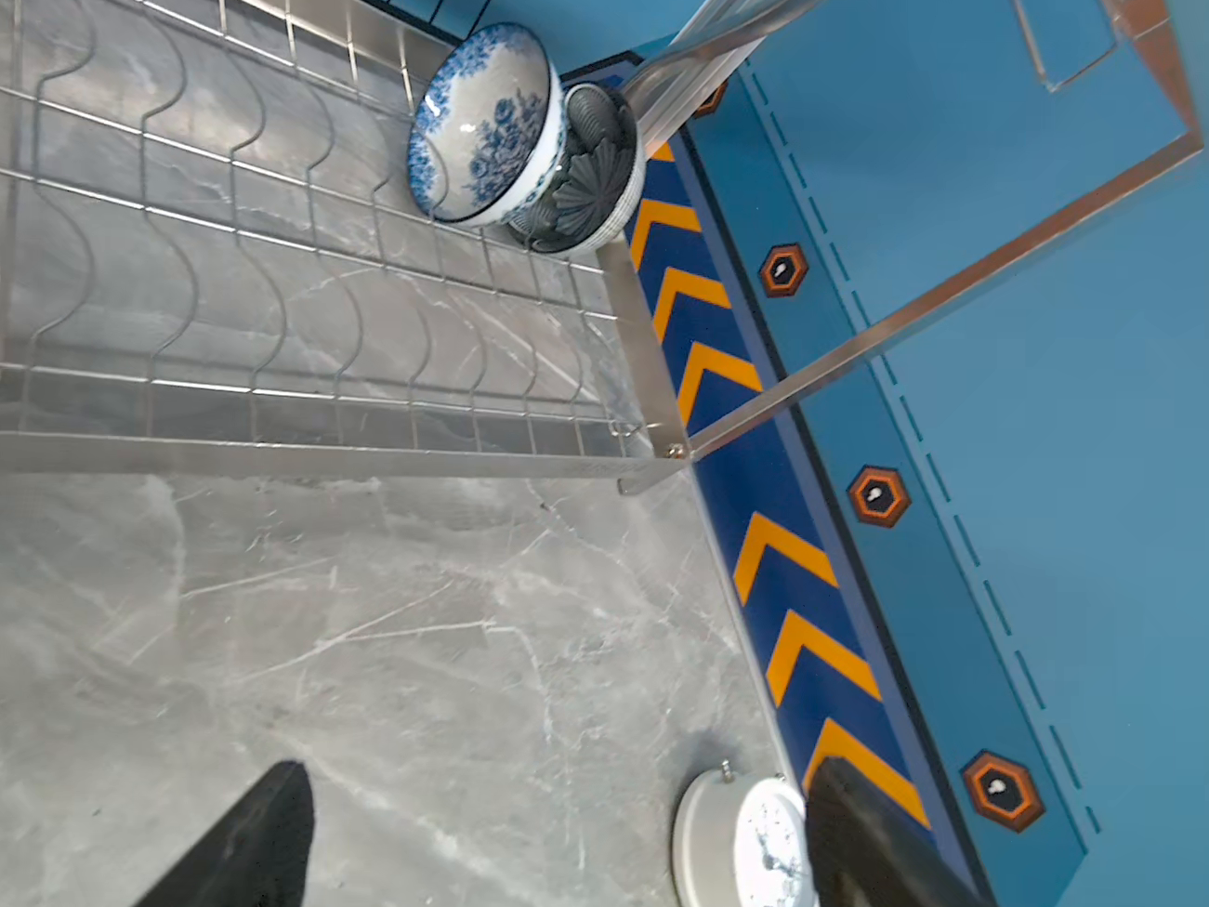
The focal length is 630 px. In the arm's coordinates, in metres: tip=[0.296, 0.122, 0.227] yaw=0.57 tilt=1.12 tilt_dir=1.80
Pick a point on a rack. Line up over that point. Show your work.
Rack: pixel (266, 281)
Where the gripper would land: (242, 824)
Error right in the image: about -0.051 m (measured parallel to the ground, though from here the point appears right of the landing spot)
Error up in the image: about 0.243 m
Image right, in the arm's axes = (cos(yaw), sin(yaw)) = (cos(0.57), sin(0.57)) = (0.842, 0.540)
Image up, in the arm's axes = (-sin(yaw), cos(yaw)) = (-0.540, 0.842)
Move = error right * image right + error up * image up = -0.051 * (0.842, 0.540) + 0.243 * (-0.540, 0.842) = (-0.174, 0.177) m
New position = tip + move = (0.296, 0.122) + (-0.174, 0.177) = (0.122, 0.299) m
Length of the move = sqrt((-0.174)^2 + 0.177^2) = 0.248 m
Lined up to begin with (within 0.02 m)? 0.248 >= 0.02, so no
